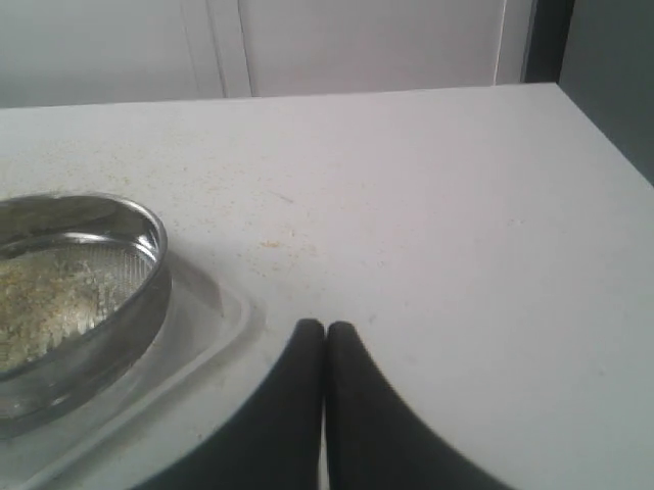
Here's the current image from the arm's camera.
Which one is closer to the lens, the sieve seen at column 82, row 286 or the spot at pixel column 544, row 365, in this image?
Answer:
Pretty sure it's the spot at pixel column 544, row 365.
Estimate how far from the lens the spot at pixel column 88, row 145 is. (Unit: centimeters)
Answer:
I'd say 60.0 centimeters.
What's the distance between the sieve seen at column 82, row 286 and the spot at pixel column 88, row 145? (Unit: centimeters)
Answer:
My estimate is 29.0 centimeters.
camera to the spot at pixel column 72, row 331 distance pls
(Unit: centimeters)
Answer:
33.1 centimeters, roughly.
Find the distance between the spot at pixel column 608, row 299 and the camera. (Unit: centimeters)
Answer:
Maybe 34.8 centimeters.
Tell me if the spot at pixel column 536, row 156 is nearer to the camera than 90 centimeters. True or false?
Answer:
true
